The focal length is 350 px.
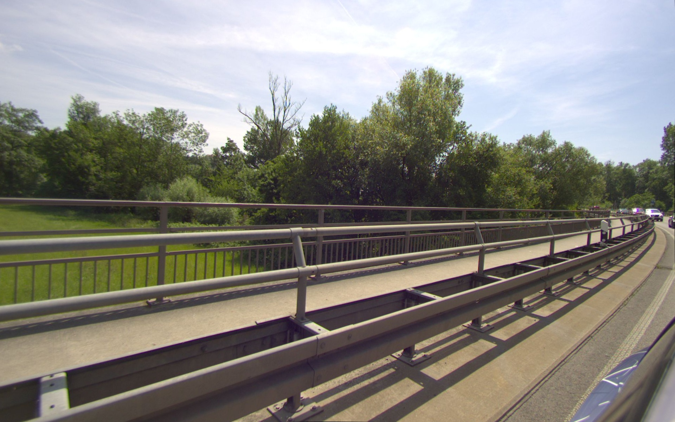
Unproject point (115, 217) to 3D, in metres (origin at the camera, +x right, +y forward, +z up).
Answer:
(-32.08, 51.46, -1.53)

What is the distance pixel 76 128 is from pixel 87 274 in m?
58.0

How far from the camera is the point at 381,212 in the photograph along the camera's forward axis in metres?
25.4

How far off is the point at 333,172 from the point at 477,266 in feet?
60.0

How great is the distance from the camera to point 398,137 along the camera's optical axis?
870 inches

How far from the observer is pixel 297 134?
2662 cm

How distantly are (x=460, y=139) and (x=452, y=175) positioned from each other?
7.65 feet

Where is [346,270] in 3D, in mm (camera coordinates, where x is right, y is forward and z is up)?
(1012, 25884, -4525)

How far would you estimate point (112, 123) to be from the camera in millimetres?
55714

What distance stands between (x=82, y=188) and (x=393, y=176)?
61352 mm

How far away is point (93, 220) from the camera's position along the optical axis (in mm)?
51402

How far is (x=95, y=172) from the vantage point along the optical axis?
65.5 meters

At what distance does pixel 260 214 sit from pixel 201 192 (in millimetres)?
18761

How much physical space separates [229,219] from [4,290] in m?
27.8

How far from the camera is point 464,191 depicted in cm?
2184

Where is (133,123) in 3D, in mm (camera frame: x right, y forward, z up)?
(-33427, 58332, 13428)

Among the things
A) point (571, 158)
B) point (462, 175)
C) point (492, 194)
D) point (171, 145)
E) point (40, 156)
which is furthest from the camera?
point (40, 156)

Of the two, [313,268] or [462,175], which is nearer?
[462,175]

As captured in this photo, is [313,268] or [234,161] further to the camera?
[234,161]

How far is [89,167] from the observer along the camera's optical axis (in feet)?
196

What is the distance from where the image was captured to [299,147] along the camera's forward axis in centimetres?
2683

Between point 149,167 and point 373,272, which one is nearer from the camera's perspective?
point 373,272

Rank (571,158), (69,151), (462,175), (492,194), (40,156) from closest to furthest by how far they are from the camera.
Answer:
(462,175), (492,194), (571,158), (69,151), (40,156)
